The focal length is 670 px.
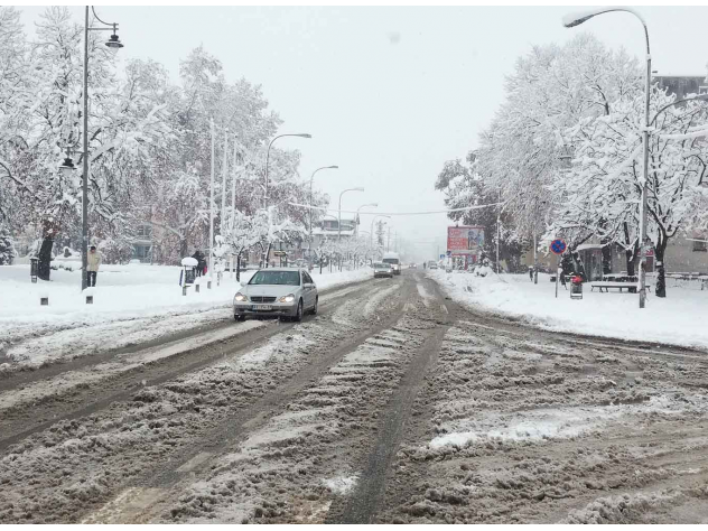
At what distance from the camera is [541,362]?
10.7 m

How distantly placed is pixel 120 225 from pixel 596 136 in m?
26.1

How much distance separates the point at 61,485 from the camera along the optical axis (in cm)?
457

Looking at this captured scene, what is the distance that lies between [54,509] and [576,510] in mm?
3285

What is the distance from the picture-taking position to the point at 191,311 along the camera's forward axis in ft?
66.7

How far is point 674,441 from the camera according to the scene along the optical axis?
19.4 feet

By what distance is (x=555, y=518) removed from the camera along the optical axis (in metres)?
4.19

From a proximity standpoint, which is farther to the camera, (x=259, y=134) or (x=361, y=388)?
(x=259, y=134)

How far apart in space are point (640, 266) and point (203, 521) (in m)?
19.9

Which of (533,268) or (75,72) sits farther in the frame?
(533,268)

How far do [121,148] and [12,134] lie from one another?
504cm

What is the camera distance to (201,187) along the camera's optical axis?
5371 centimetres

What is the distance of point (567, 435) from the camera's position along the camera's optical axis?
607 cm

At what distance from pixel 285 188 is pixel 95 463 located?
57374mm

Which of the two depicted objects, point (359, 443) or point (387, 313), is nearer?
point (359, 443)

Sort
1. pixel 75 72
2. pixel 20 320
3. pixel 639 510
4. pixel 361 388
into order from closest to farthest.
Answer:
pixel 639 510 → pixel 361 388 → pixel 20 320 → pixel 75 72

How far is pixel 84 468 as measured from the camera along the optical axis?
4.93m

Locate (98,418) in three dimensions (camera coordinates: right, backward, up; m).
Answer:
(-2.45, -6.45, -1.46)

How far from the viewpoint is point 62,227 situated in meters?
32.3

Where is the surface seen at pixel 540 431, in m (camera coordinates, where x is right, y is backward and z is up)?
(1.71, -6.15, -1.52)

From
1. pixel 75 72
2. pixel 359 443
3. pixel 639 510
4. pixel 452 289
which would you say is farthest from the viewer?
pixel 452 289

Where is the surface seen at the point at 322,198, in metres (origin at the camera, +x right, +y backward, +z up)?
(-3.73, -78.69, 7.80)

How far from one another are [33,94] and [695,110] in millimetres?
28950
